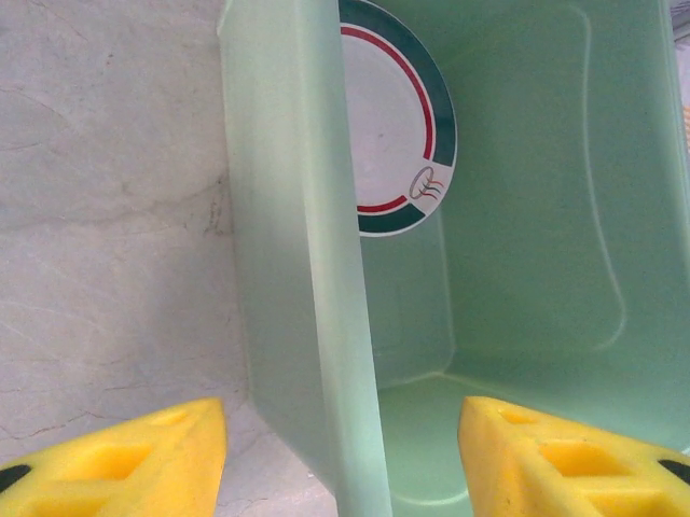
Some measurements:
> The plate seen at (x=394, y=119): how far in front of the fingers, along the direction the hand points?
0.291 m.
> Find the left/right offset of the plate seen at (x=394, y=119) relative to the tips of the gripper.
Right: 0.045 m.
